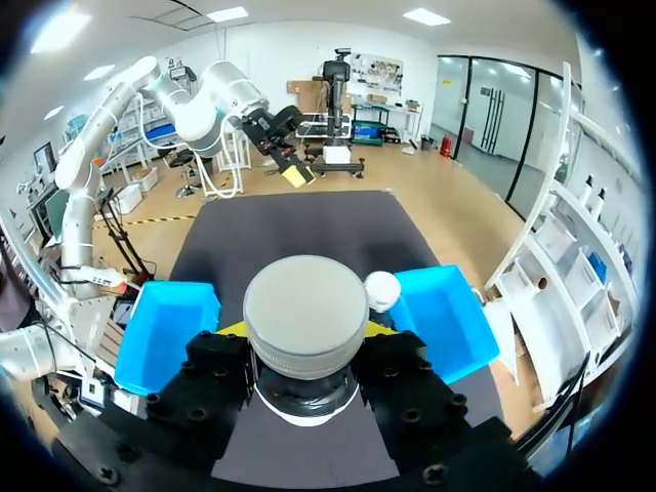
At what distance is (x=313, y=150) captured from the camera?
2739 millimetres

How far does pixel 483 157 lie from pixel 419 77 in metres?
2.10

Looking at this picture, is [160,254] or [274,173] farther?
[274,173]

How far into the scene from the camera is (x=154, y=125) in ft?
9.47

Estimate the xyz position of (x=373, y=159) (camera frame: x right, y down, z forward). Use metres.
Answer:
(0.869, -1.218, 3.038)

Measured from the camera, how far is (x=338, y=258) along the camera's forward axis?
1.685 feet

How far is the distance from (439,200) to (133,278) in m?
3.13

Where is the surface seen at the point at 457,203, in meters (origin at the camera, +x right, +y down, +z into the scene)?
(1.730, -0.447, 2.217)

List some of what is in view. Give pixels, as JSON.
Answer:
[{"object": "cap", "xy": [305, 311]}]

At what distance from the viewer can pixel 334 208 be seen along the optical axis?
2.200 feet

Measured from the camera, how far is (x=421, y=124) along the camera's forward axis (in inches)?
152.87

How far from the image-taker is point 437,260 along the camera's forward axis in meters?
0.51

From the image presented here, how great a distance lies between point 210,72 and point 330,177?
2.26 metres

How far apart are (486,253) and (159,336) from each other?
7.575 ft

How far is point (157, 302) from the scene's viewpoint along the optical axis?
359 millimetres

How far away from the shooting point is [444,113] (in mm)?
3341

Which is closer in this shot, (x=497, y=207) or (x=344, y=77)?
(x=344, y=77)

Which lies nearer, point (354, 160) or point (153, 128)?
point (354, 160)
